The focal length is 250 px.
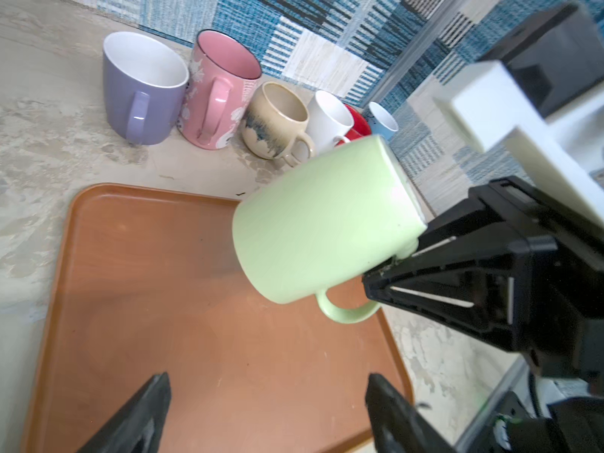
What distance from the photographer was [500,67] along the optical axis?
0.108 metres

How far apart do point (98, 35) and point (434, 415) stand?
70.4 cm

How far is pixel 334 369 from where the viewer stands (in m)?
0.304

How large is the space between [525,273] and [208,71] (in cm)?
31.4

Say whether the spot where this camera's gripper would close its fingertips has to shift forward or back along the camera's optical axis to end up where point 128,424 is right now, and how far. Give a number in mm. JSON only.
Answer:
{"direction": "back", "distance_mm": 30}

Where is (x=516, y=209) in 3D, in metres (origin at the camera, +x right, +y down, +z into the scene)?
(0.112, -0.009, 0.152)

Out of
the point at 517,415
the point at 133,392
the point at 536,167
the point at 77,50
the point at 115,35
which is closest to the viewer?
the point at 536,167

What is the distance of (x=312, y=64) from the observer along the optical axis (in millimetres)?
678

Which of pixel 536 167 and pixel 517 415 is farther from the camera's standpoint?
pixel 517 415

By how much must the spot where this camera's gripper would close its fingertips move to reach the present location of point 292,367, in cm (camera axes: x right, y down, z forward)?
(0.1, 9.2, 17.9)

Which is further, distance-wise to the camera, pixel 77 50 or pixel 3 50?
pixel 77 50

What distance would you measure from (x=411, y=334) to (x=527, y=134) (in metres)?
0.369

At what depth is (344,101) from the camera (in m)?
0.845

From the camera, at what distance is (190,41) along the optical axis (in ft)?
1.627

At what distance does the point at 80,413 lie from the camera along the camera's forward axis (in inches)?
6.36

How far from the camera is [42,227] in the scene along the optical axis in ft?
0.645

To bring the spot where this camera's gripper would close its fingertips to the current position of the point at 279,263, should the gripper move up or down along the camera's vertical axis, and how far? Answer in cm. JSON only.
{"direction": "up", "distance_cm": 2.7}

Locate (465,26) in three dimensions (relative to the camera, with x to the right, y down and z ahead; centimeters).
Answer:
(40.9, -47.6, 69.3)

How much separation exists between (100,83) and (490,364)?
30.00 inches

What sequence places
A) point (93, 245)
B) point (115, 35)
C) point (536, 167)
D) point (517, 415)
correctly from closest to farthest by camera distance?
point (536, 167) → point (93, 245) → point (115, 35) → point (517, 415)

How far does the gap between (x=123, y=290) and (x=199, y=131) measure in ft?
0.691

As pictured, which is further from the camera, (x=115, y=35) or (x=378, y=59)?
(x=378, y=59)

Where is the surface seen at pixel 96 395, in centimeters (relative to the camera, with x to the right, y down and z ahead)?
(-15.1, 11.7, 17.1)

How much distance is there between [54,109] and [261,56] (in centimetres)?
46.5

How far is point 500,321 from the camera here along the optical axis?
0.153 m

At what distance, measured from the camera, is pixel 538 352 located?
0.140 metres

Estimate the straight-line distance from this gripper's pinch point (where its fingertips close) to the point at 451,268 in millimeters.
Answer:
114
